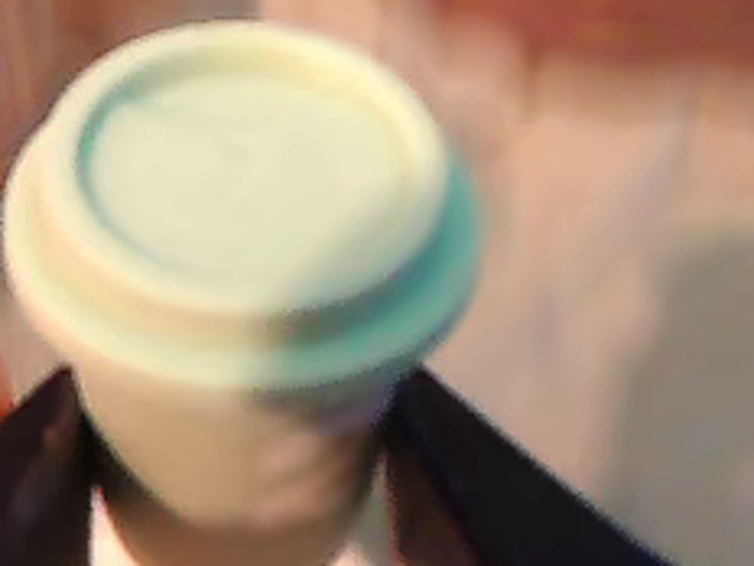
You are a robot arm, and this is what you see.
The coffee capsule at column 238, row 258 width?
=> 3.2 centimeters
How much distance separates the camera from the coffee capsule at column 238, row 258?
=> 10.1 centimeters
